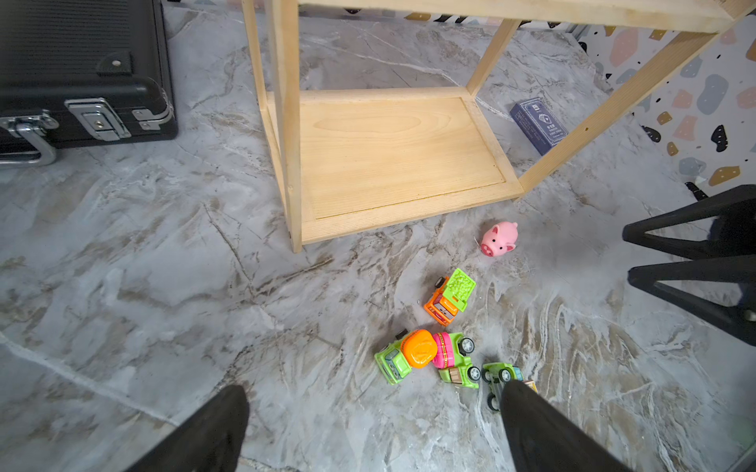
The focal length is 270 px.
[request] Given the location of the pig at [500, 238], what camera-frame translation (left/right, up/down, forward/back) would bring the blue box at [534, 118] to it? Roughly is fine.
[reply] 11 cm left, 18 cm down and 11 cm back.
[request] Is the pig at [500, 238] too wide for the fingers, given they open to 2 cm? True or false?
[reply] True.
